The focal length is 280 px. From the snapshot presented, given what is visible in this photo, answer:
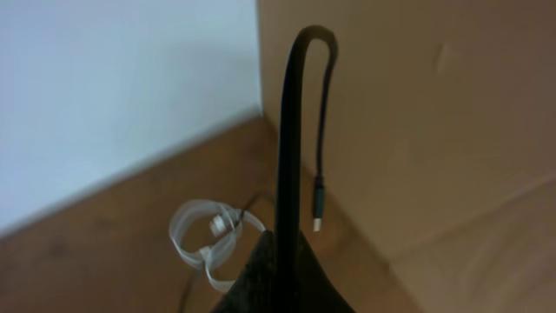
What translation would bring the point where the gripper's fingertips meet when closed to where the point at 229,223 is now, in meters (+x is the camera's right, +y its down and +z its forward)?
(-0.081, 0.088, 0.410)

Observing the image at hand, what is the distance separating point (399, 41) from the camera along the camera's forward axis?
0.264 meters

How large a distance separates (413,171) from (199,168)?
385 millimetres

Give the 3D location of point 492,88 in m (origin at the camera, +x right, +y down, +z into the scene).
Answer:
(0.168, -0.052, 0.217)

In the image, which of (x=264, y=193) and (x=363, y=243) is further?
(x=264, y=193)

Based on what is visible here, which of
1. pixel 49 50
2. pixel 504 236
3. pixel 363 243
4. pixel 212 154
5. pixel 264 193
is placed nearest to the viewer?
pixel 504 236

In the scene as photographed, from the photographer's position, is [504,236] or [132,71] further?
[132,71]

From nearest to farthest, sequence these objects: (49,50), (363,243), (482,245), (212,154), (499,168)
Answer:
(499,168), (482,245), (49,50), (363,243), (212,154)

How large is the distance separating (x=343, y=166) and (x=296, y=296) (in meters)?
0.416

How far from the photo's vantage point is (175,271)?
46.2 cm

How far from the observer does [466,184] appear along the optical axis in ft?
0.929

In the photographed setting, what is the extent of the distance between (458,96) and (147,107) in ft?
1.468

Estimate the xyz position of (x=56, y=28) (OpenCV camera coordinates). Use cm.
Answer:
(-25.2, -14.7, 32.2)

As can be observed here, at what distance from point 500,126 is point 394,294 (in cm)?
33.7

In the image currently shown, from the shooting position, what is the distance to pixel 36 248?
47.4 cm

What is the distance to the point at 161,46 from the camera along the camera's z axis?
415 millimetres

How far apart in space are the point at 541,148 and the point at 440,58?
0.102 meters

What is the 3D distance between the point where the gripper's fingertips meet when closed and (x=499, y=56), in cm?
22.2

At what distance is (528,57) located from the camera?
0.619 feet

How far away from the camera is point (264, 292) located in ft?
0.206

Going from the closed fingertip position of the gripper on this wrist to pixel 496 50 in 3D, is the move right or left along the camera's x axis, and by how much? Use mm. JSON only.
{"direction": "right", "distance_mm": 160}

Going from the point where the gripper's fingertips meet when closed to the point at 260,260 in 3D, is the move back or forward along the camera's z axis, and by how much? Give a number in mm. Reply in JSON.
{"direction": "back", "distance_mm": 18}

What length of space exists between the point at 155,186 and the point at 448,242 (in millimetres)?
484

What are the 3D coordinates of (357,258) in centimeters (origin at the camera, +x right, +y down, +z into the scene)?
(14.0, 17.6, 48.1)

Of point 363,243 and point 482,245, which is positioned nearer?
point 482,245

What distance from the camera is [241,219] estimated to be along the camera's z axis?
50.9 cm

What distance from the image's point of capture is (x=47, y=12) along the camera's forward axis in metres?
0.307
